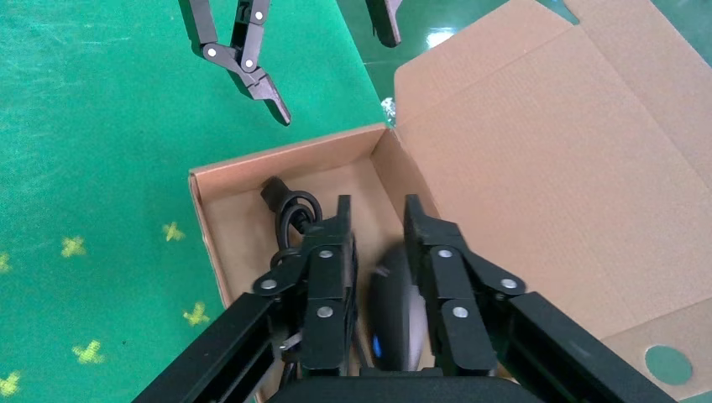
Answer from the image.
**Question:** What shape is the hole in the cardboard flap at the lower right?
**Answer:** Round

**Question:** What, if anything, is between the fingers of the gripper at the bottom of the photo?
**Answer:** A dark computer mouse

**Question:** Is the camera more than 60 centimeters away from the spot at (679, 52)? True or false?
**Answer:** False

**Question:** Say how far the spot at (491, 186) is from the glossy black mouse at pixel (396, 315). Give it in centimeters. Leave out the unit.
**Answer:** 13.0

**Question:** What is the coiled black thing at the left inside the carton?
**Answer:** A cable

